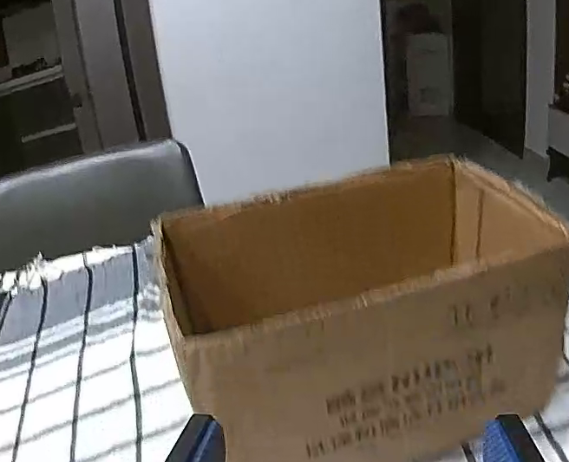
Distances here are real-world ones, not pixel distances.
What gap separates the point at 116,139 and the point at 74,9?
43.8cm

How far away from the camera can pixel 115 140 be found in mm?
1585

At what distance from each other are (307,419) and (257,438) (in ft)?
0.096

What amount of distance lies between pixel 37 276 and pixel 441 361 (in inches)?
22.51

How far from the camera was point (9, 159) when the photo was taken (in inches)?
126.23

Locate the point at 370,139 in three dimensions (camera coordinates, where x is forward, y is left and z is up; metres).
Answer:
(1.517, -0.245, 0.268)

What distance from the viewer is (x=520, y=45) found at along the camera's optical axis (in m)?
2.535

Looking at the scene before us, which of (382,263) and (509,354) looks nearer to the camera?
(509,354)

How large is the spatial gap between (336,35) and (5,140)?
8.770 ft

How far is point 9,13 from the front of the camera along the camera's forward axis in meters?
3.207

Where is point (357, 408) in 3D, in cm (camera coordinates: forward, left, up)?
(28.0, -3.9, -9.8)

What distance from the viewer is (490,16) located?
2.810 metres

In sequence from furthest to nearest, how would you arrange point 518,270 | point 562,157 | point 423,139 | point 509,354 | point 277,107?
point 423,139, point 562,157, point 277,107, point 509,354, point 518,270

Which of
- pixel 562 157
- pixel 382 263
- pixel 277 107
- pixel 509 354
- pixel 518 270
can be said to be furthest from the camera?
pixel 562 157

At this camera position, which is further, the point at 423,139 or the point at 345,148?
the point at 423,139

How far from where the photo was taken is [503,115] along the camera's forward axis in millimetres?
2898

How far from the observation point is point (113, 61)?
1.422m

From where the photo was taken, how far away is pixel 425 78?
3.457 metres

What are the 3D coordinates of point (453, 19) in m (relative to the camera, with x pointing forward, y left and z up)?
(3.282, -1.089, 1.458)

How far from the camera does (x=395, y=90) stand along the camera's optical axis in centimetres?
349.0

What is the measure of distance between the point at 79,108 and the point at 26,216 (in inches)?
39.03

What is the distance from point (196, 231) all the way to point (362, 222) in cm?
12.4

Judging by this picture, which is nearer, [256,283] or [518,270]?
[518,270]
